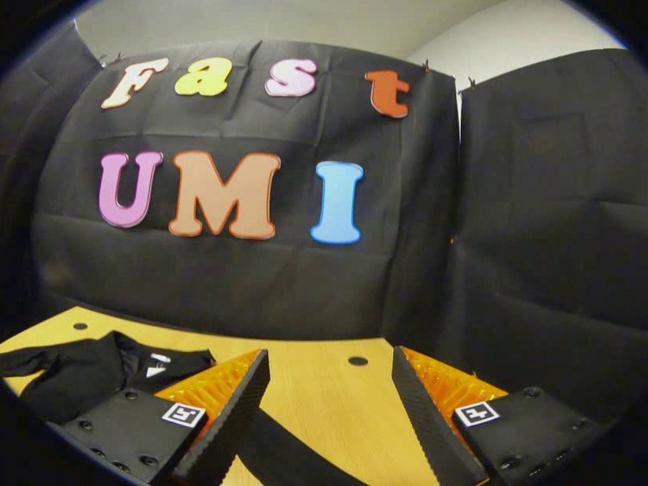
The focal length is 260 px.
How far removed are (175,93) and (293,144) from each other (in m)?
0.563

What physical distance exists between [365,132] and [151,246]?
0.886 metres

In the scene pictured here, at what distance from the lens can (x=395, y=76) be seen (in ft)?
2.938

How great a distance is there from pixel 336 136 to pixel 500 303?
34.60 inches

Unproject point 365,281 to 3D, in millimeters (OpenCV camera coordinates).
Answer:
(148, 150, 896)

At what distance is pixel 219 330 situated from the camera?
2.643 feet

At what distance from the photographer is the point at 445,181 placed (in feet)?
3.151

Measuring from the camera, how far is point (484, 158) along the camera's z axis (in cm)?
84.8

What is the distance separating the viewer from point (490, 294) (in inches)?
30.67

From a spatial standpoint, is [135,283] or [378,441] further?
[135,283]

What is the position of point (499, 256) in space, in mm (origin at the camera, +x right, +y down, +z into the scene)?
(614, 41, 765)

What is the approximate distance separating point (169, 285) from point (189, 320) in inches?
6.06

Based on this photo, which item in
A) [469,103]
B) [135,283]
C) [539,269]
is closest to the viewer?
[539,269]

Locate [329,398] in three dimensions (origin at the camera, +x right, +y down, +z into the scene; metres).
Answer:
(0.011, 0.354, 0.439)

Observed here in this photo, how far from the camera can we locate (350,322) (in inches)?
35.31

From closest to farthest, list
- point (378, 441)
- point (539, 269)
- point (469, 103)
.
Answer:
point (378, 441) → point (539, 269) → point (469, 103)

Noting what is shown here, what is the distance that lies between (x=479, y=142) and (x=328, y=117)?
62.5cm

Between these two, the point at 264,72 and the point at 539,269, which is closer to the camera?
the point at 539,269

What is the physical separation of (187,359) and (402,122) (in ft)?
3.760

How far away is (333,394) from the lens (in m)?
0.454

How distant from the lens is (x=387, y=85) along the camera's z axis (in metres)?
0.892

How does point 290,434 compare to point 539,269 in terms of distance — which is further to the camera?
point 539,269

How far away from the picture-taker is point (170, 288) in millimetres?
766
